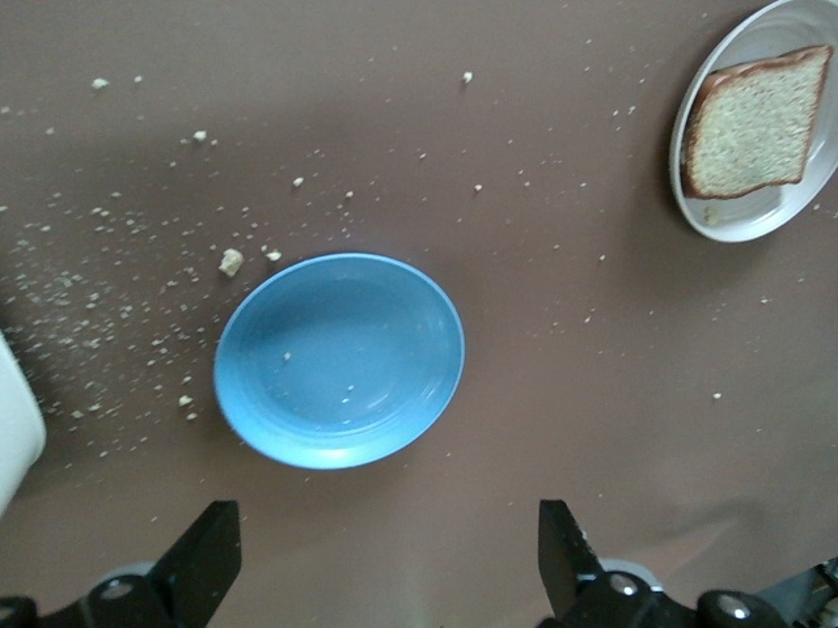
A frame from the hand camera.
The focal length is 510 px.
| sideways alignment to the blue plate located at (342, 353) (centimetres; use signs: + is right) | -5.7 |
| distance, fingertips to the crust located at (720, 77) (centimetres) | 42.4 |
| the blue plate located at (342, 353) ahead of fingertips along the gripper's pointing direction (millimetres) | 255 |
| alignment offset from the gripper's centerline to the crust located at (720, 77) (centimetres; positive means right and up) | 24.5, 23.3 |
